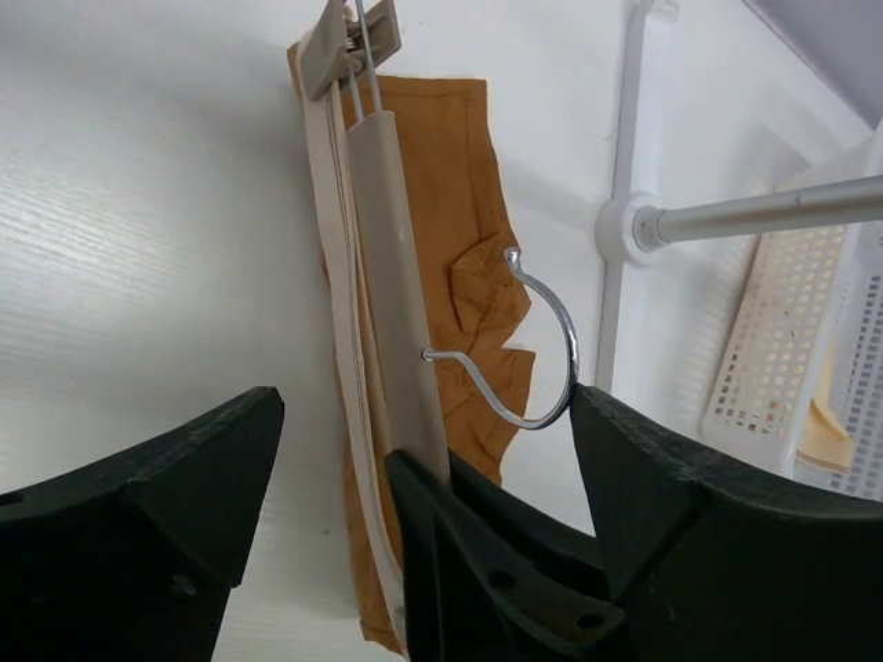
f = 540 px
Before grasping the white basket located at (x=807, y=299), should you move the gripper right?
Yes
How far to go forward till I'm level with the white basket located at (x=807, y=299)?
Approx. 0.221 m
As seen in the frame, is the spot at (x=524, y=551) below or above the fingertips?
Below
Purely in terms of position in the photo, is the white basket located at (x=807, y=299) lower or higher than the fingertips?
Higher
